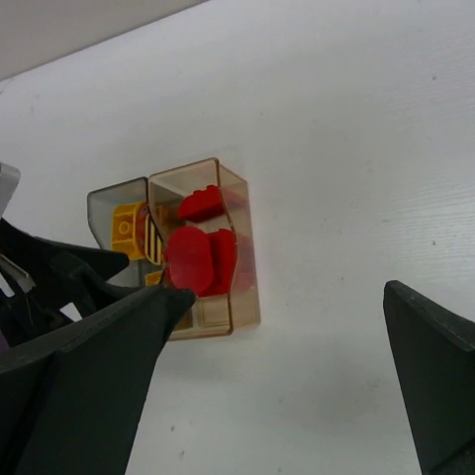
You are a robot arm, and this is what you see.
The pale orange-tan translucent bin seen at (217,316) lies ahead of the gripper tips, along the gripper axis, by 12 centimeters.
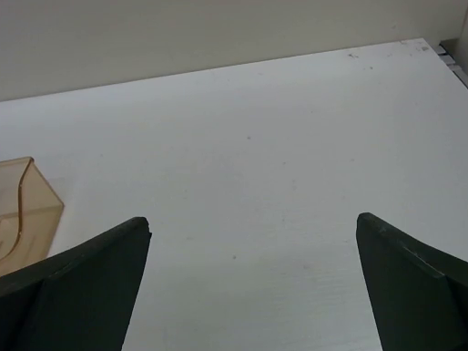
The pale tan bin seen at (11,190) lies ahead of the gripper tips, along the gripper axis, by 13 centimeters.
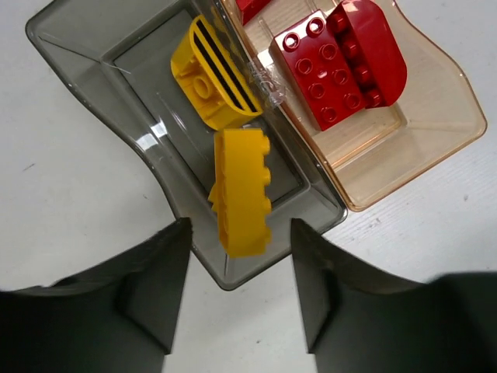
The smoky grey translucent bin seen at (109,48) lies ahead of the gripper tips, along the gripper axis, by 11 centimeters.
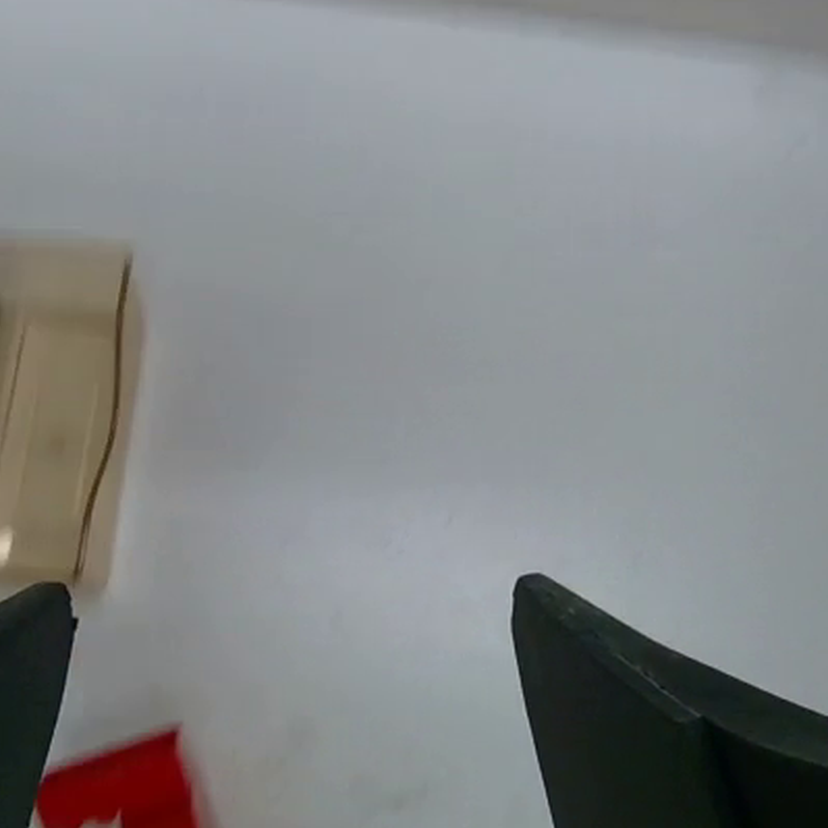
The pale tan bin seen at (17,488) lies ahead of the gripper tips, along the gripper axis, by 19 centimeters.
